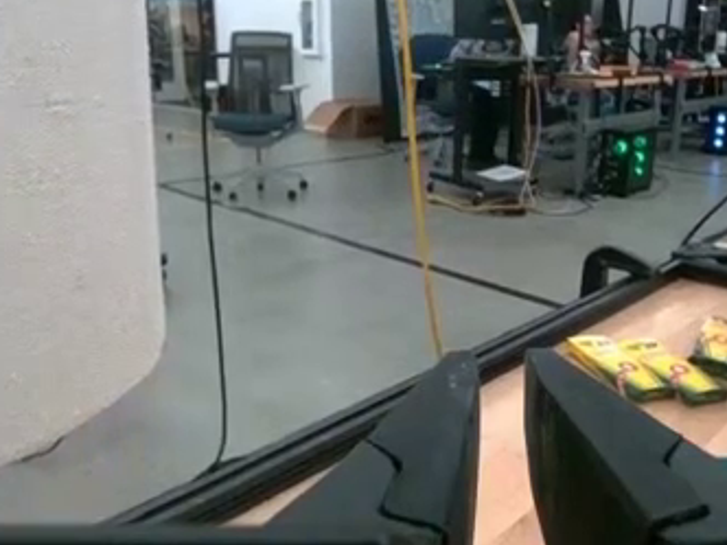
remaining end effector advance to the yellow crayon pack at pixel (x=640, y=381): 0.36m
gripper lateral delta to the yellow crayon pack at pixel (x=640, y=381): 0.14m right
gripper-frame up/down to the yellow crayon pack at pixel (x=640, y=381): 0.21m down
